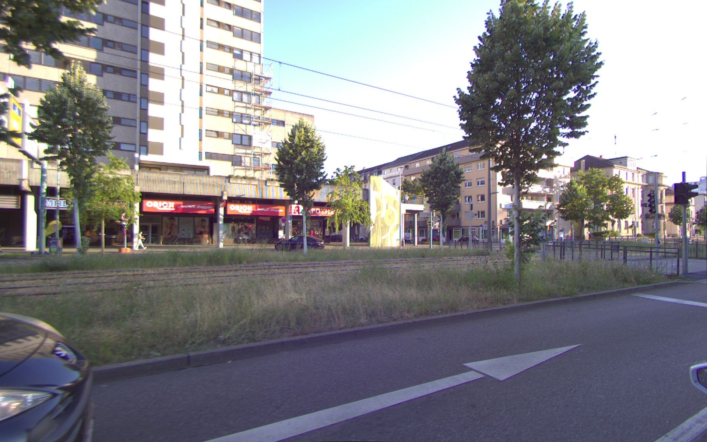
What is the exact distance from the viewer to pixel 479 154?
924 centimetres

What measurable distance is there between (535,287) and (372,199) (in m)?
36.5

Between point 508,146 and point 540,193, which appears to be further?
point 540,193

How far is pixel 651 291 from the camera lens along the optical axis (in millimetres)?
8524

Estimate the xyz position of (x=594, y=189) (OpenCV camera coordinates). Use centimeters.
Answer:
(4484, -619, 6812)

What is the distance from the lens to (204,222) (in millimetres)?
40317

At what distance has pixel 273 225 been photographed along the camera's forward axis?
4453 centimetres

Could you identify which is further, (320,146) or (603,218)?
(603,218)

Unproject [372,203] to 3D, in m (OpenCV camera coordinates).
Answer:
(1.94, -2.36, 43.90)

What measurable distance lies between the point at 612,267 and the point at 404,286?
7337 millimetres

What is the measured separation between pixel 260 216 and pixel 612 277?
3832 cm

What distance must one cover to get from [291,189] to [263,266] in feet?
22.8

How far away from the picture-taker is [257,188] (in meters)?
36.3

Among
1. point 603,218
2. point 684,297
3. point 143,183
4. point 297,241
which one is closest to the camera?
point 684,297

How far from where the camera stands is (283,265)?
13264mm

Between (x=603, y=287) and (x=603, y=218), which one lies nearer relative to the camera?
(x=603, y=287)

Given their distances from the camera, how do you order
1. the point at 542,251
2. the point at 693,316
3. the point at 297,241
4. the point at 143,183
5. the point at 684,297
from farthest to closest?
the point at 143,183 > the point at 297,241 > the point at 542,251 > the point at 684,297 > the point at 693,316

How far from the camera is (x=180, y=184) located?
32.6 meters

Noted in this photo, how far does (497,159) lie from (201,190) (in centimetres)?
3018

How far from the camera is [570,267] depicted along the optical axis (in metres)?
10.7

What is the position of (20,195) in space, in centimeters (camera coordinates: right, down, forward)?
(-2994, -246, 3237)

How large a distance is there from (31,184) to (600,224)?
90.8 meters

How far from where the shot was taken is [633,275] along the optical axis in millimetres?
10036
